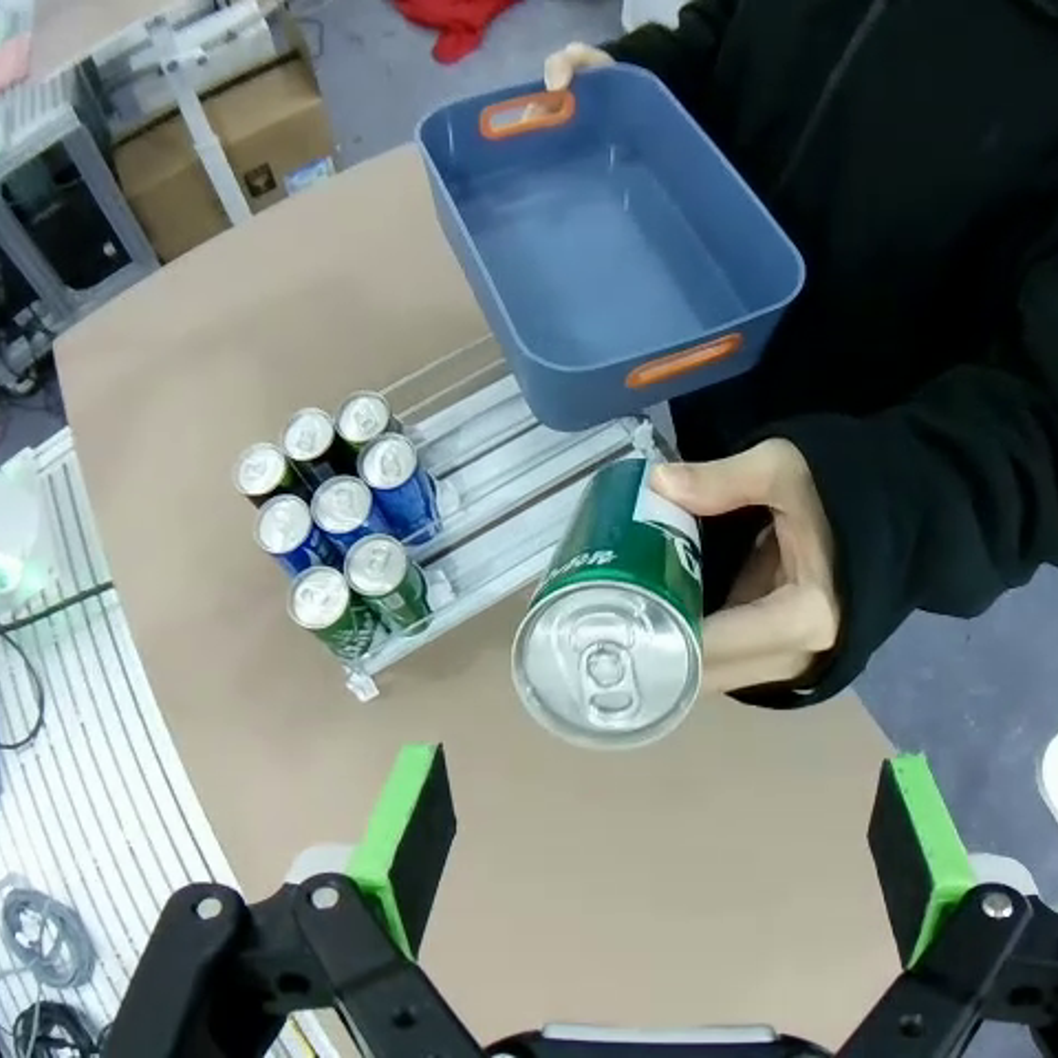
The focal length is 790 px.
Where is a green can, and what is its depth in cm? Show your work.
Location: (389, 583)
Endpoints: (367, 602), (417, 566)
Size in the image = √((417 - 367)² + (602 - 566)²) = 62 px
Physical size ≈ 5.0 cm
Depth = focal length · physical size / size in the image = 790 · 5.0 / 62 = 63.7 cm
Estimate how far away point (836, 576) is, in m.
0.344
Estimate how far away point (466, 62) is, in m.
2.277
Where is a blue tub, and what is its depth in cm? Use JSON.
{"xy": [633, 276], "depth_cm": 58.1}
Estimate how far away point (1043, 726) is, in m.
1.649
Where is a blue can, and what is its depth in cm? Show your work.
Location: (402, 486)
Endpoints: (377, 504), (429, 475)
Size in the image = √((429 - 377)² + (504 - 475)²) = 60 px
Physical size ≈ 5.2 cm
Depth = focal length · physical size / size in the image = 790 · 5.2 / 60 = 68.5 cm
